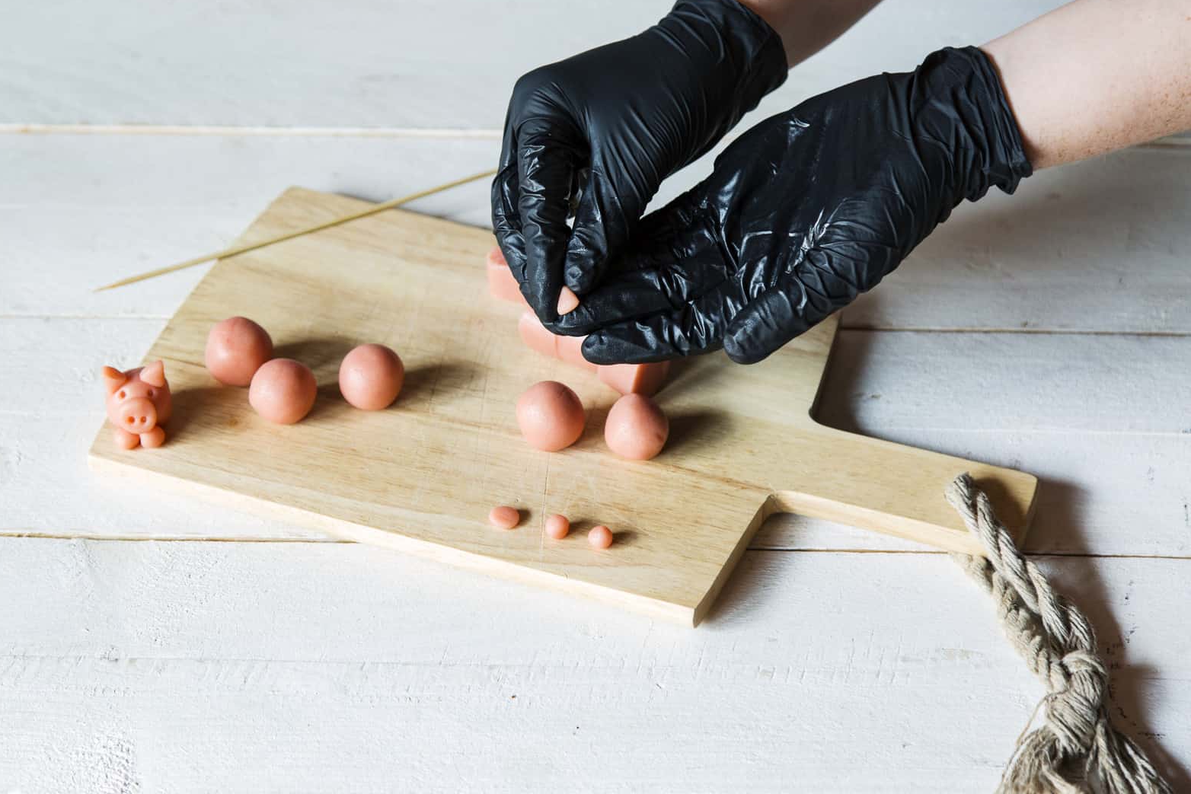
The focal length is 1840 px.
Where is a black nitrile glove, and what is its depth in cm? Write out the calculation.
Position in the image: (805, 216)
Endpoints: (582, 352), (1002, 93)
Size in pixels = sqrt((1002 - 582)**2 + (352 - 93)**2) = 493 px
Actual size ~ 19.9 cm
Depth = focal length * actual size / size in pixels = 1840 * 19.9 / 493 = 74.3 cm
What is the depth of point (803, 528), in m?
0.73
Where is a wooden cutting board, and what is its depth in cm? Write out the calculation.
Position in the image: (481, 442)
Endpoints: (104, 360), (1023, 531)
Size in pixels = sqrt((1023 - 104)**2 + (531 - 360)**2) = 935 px
Actual size ~ 37.9 cm
Depth = focal length * actual size / size in pixels = 1840 * 37.9 / 935 = 74.6 cm
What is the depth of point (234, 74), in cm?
100.3
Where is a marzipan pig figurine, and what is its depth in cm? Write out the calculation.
Position in the image: (137, 404)
Endpoints: (133, 370), (144, 446)
Size in pixels = sqrt((144 - 133)**2 + (446 - 370)**2) = 77 px
Actual size ~ 3.1 cm
Depth = focal length * actual size / size in pixels = 1840 * 3.1 / 77 = 74.1 cm
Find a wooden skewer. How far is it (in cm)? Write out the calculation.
Position in the image: (299, 233)
Endpoints: (94, 290), (493, 173)
Size in pixels = sqrt((493 - 94)**2 + (290 - 173)**2) = 416 px
Actual size ~ 19.4 cm
Depth = focal length * actual size / size in pixels = 1840 * 19.4 / 416 = 85.8 cm
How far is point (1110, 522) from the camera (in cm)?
73.8
